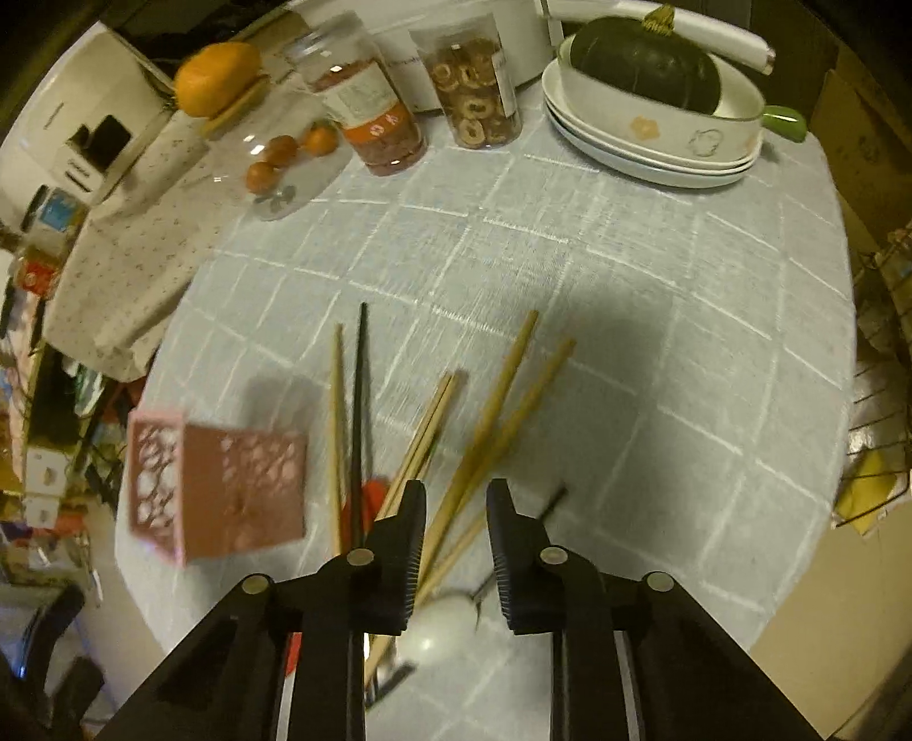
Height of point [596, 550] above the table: 0 cm
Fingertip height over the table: 5 cm
